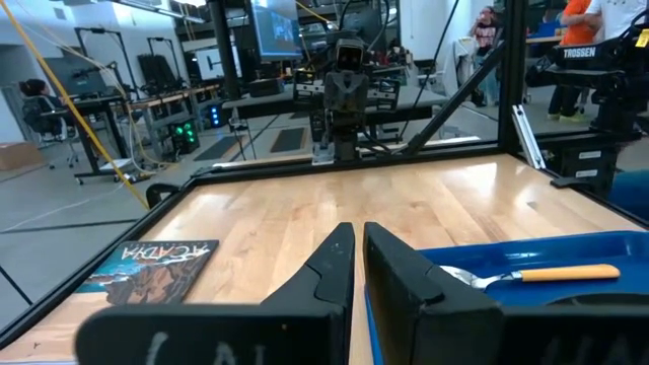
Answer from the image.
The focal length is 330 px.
Q: distance from point column 246, row 81 to point column 135, row 342, in cm?
A: About 126.8cm apart.
Q: Let me know the depth of point column 81, row 81. Measure in cm.
A: I'd say 368.4cm.
Q: Along the viewing direction, how far away is point column 246, row 81, in cm?
A: That's 120.8cm.
